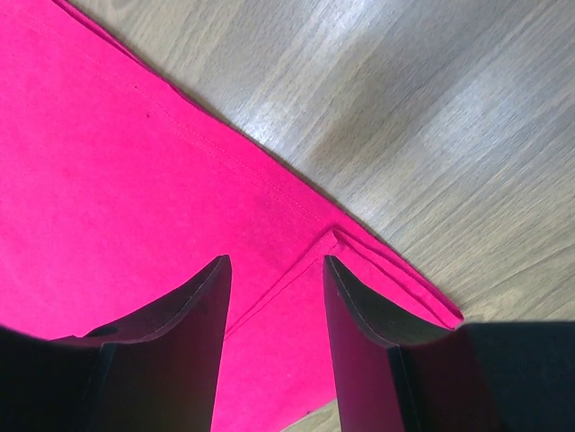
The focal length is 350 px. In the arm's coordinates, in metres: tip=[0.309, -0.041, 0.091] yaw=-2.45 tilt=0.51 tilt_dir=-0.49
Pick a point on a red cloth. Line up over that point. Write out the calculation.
Red cloth: pixel (128, 186)
Where the gripper would land: (305, 201)
Offset right in the picture ≈ -0.121 m
Offset up in the picture ≈ 0.003 m
Picture right, in the arm's axes = (cos(yaw), sin(yaw)) = (cos(-2.45), sin(-2.45)) = (-0.770, -0.638)
Picture up, in the arm's axes = (-sin(yaw), cos(yaw)) = (0.638, -0.770)
Move = offset right × picture right + offset up × picture up = -0.121 × (-0.770, -0.638) + 0.003 × (0.638, -0.770) = (0.095, 0.075) m
New position = tip + move = (0.309, -0.041) + (0.095, 0.075) = (0.404, 0.034) m
Length of the move = √(0.095² + 0.075²) = 0.121 m
Lined up before the move (within 0.02 m)? 0.121 ≥ 0.02, so no
